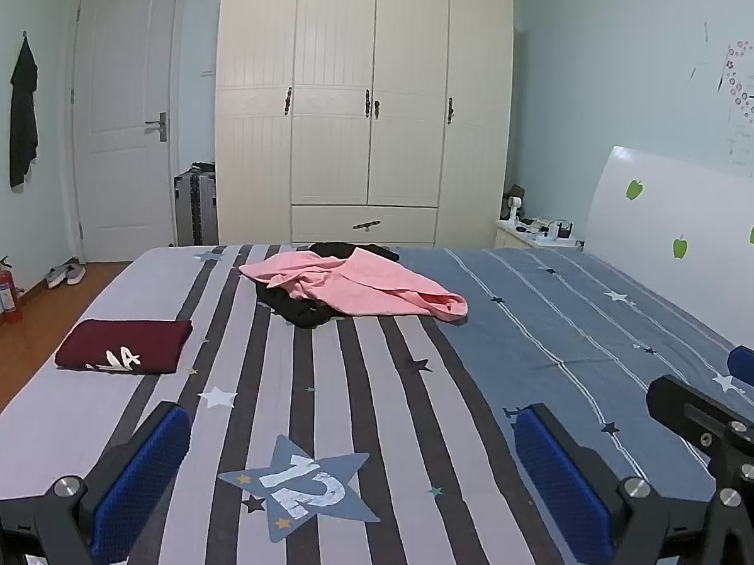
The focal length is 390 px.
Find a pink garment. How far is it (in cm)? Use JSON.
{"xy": [362, 284], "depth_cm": 104.8}
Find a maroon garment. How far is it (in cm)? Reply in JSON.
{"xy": [131, 347], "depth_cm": 71.7}
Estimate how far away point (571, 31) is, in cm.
163.7
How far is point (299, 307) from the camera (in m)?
0.949
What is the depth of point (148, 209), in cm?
234.0
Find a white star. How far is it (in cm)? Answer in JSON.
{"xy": [214, 398], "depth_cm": 63.7}
